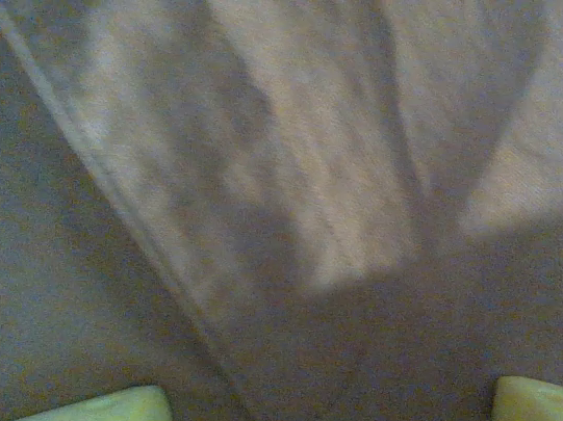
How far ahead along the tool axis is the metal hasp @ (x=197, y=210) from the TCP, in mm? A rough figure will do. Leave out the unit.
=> Not in view
